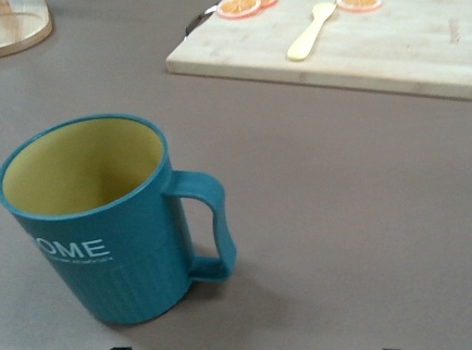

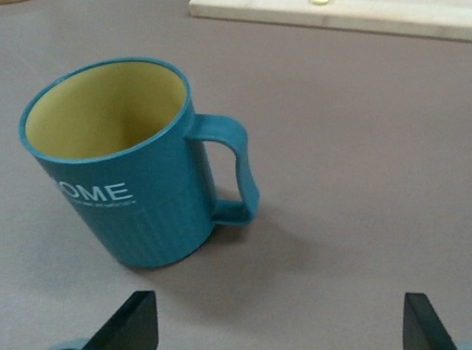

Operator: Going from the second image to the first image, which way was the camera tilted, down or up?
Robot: Up.
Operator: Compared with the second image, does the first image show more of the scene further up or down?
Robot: Up.
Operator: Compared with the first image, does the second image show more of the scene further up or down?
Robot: Down.
